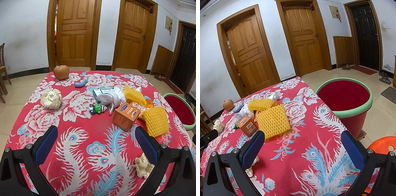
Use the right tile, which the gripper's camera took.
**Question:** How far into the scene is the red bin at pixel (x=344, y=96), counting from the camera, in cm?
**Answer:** 44.2 cm

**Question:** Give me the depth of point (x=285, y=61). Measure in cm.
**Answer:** 181.7 cm

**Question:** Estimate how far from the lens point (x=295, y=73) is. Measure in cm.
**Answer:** 201.6 cm

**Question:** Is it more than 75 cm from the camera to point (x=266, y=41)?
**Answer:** Yes

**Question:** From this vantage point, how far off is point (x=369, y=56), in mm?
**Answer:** 1759 mm

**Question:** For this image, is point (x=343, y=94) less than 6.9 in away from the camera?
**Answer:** No

